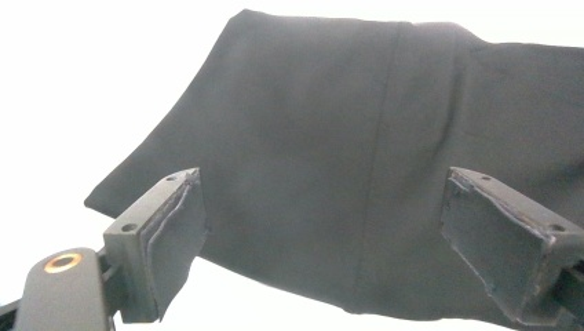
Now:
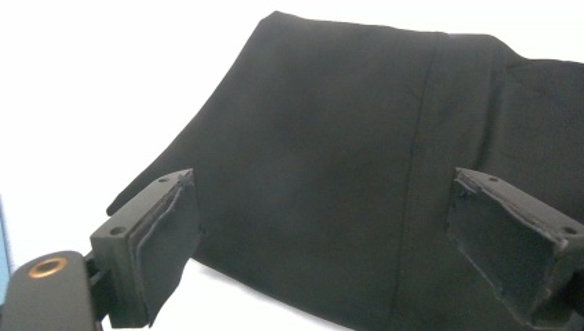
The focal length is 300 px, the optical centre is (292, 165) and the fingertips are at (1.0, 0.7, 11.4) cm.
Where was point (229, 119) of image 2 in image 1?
[203, 113]
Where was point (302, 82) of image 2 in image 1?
[271, 75]
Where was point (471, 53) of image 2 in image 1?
[434, 39]
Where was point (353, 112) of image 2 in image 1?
[320, 101]
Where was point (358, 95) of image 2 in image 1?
[325, 85]
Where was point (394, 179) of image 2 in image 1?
[359, 159]
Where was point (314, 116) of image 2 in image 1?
[283, 107]
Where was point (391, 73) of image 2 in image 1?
[357, 62]
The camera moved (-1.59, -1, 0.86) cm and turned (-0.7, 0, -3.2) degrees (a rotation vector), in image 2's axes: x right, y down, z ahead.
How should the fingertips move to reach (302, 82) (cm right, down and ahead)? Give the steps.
In image 1: (271, 75)
Lens distortion: small
With the camera's turn undone = (271, 75) rotated by (0.7, 0, 3.2) degrees = (276, 70)
Shift in x = 276 - 302 = -26 px
Pixels from centre = 276 - 292 = -16 px
Depth = (focal length * move right - pixels from centre * move ahead) / shift = (300 * (-1.59) - (-16) * 0.86) / (-26) = (-477 - (-13.76)) / (-26) = -463.24 / (-26) = 17.8 cm
Right of the camera = (x - centre x) * depth / focal length = (302 - 292) * 17.8 / 300 = 0.6 cm
Down from the camera = (y - centre y) * depth / focal length = (82 - 165) * 17.8 / 300 = -4.9 cm
Offset = (right, down, depth) - fingertips = (0.6, -4.9, 17.8) - (1.0, 0.7, 11.4) = (-0.4, -5.6, 6.4) cm
Between the fingers? no
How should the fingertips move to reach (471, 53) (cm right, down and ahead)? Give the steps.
In image 1: (434, 39)
Lens distortion: small
With the camera's turn undone = (434, 39) rotated by (0.7, 0, 3.2) degrees = (442, 43)
Shift in x = 442 - 471 = -29 px
Pixels from centre = 442 - 292 = 150 px
Depth = (focal length * move right - pixels from centre * move ahead) / shift = (300 * (-1.59) - 150 * 0.86) / (-29) = (-477 - 129) / (-29) = -606 / (-29) = 20.9 cm
Right of the camera ~ 12.6 cm
Down from the camera ~ -7.9 cm
Offset = (right, down, depth) - fingertips = (12.6, -7.9, 20.9) - (1.0, 0.7, 11.4) = (11.6, -8.6, 9.5) cm
Between the fingers? no
